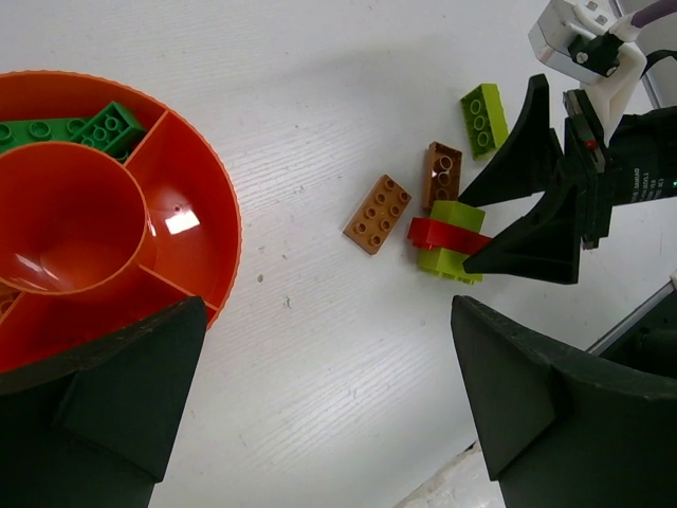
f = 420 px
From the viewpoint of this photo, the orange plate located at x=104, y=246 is 25 cm away.
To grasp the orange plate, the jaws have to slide left.
